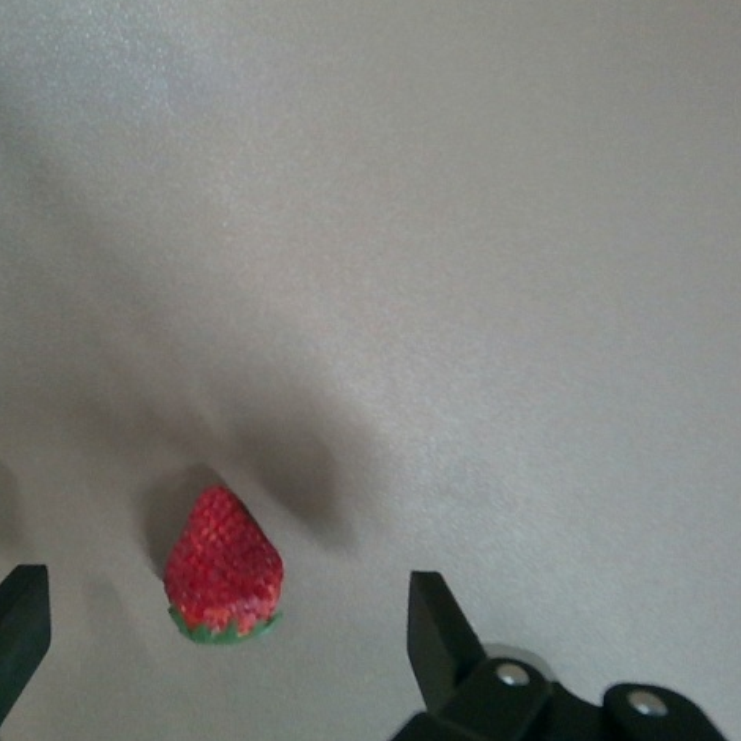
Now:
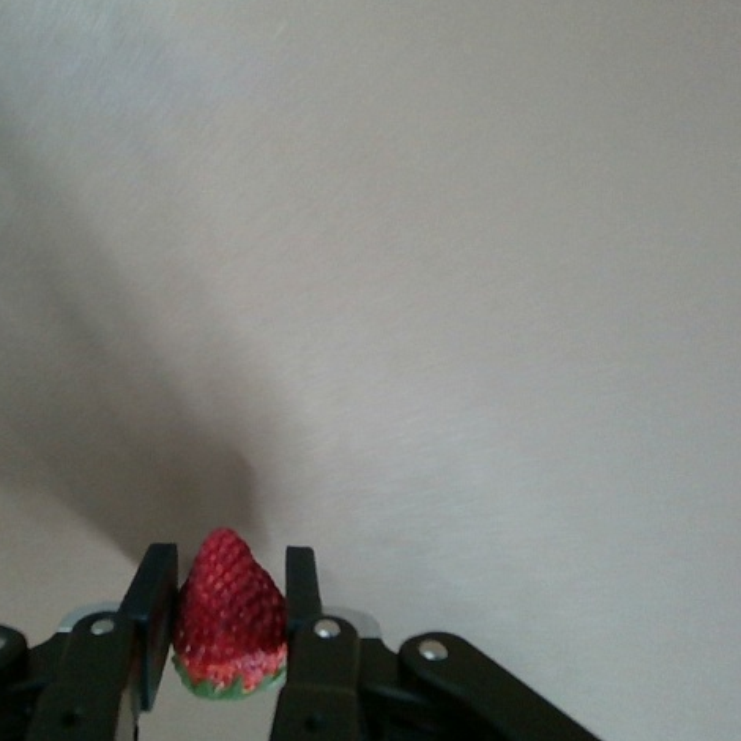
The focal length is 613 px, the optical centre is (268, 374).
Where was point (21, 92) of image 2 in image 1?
[49, 20]
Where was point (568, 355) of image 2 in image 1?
[634, 288]
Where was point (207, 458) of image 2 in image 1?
[253, 406]
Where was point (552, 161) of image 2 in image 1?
[615, 77]
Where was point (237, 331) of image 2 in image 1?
[281, 270]
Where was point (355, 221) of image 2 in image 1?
[404, 148]
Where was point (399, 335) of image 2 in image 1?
[453, 270]
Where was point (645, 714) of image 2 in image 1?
[723, 676]
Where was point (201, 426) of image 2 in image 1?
[245, 372]
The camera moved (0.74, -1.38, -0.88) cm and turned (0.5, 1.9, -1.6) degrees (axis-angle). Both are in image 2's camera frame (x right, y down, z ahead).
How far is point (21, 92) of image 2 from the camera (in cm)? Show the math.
Match in image 1: (49, 20)
Lens distortion: small
Corrected for the turn = (49, 20) rotated by (-0.5, -1.9, 1.6) degrees = (37, 17)
Shift in y = 17 − 92 = -75 px
Pixels from centre = 17 − 374 = -357 px
Depth = (focal length × move down − pixels from centre × move ahead) / shift = (613 × (-1.38) − (-357) × (-0.88)) / (-75) = (-845.94 − 314.16) / (-75) = -1160.1 / (-75) = 15.5 cm
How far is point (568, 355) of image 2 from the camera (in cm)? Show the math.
Match in image 1: (634, 288)
Lens distortion: small
Corrected for the turn = (634, 288) rotated by (-0.5, -1.9, 1.6) degrees = (609, 305)
Shift in y = 305 − 355 = -50 px
Pixels from centre = 305 − 374 = -69 px
Depth = (focal length × move down − pixels from centre × move ahead) / shift = (613 × (-1.38) − (-69) × (-0.88)) / (-50) = (-845.94 − 60.72) / (-50) = -906.66 / (-50) = 18.1 cm
